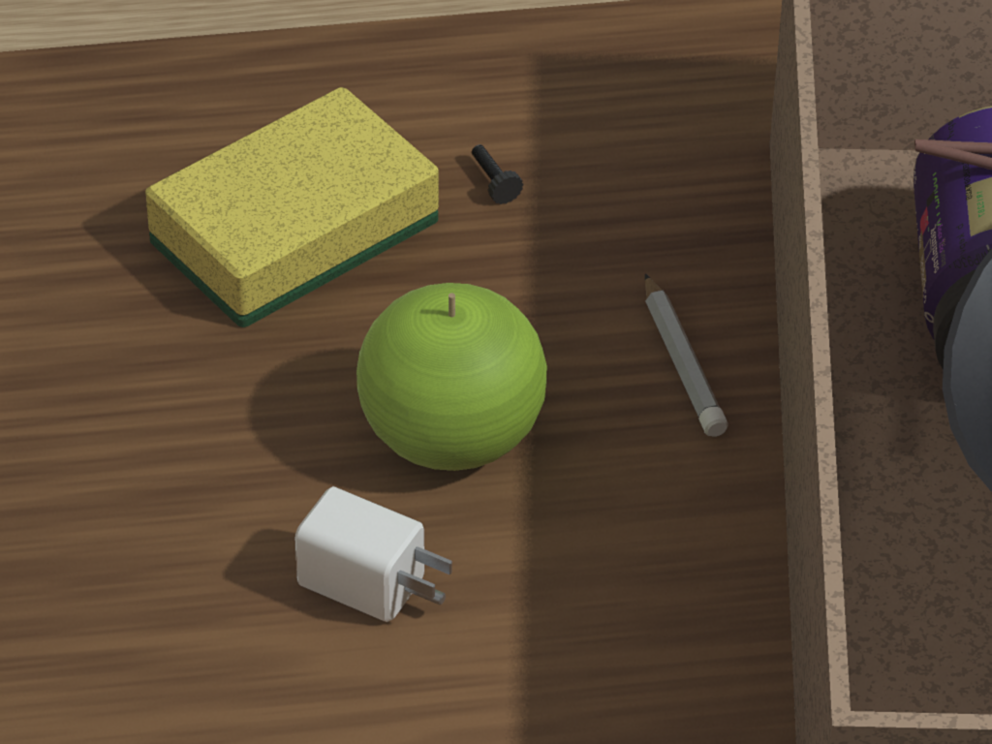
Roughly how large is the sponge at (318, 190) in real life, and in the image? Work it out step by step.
Real size: about 10.5 cm
Edges: (177, 268), (407, 141)
Size in pixels = sqrt((407 - 177)^2 + (268 - 141)^2) = 263 px
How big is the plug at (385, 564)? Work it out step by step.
Real size: about 5.4 cm
Edges: (299, 527), (434, 585)
Size in pixels = sqrt((434 - 299)^2 + (585 - 527)^2) = 147 px
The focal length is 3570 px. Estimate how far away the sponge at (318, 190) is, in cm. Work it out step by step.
Distance = focal length * real size / size in pixels = 3570 * 10.5 / 263 = 142.5 cm
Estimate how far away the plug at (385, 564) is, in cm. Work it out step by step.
Distance = focal length * real size / size in pixels = 3570 * 5.4 / 147 = 131.1 cm
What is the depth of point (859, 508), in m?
1.340
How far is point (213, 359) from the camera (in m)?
1.395
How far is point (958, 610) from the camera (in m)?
1.306
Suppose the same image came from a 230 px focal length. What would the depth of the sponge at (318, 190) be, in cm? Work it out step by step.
Distance = focal length * real size / size in pixels = 230 * 10.5 / 263 = 9.2 cm
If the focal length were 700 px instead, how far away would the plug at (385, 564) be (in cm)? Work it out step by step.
Distance = focal length * real size / size in pixels = 700 * 5.4 / 147 = 25.7 cm
